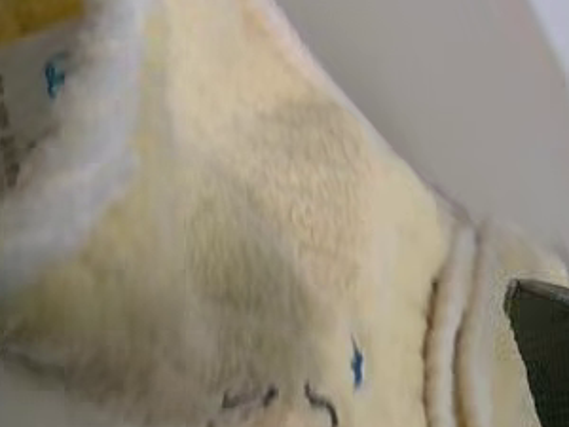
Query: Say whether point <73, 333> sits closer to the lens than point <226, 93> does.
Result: yes
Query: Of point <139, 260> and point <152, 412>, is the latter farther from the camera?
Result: yes
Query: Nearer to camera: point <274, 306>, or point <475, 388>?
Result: point <274, 306>
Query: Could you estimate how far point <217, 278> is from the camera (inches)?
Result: 4.5 inches
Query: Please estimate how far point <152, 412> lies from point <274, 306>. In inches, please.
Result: 1.2 inches
